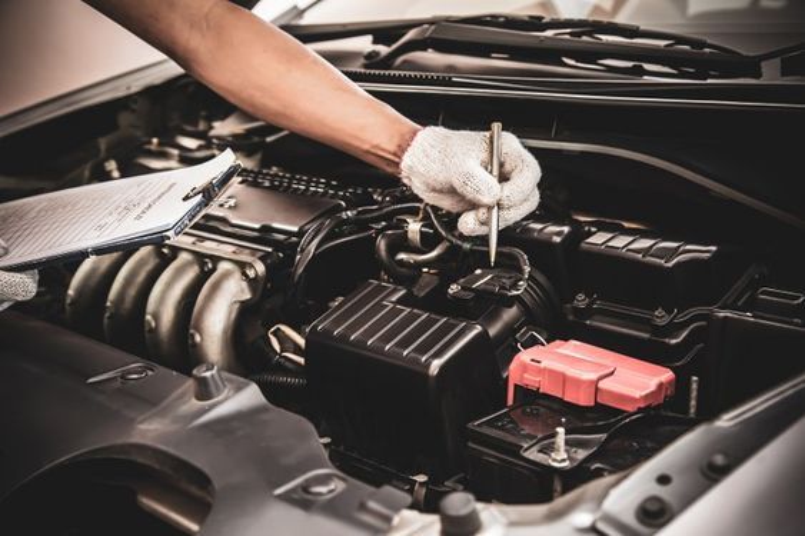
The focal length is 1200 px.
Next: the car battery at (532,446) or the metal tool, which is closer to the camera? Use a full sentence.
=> Between the car battery at (532,446) and the metal tool, the one closer to the camera is the car battery.
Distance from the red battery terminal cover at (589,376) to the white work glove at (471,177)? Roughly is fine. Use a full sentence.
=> The segment joining the white work glove at (471,177) and the red battery terminal cover at (589,376) has a length of 25 cm.
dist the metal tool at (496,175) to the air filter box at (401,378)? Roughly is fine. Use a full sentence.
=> The real-world distance between the metal tool at (496,175) and the air filter box at (401,378) is approximately 24 cm.
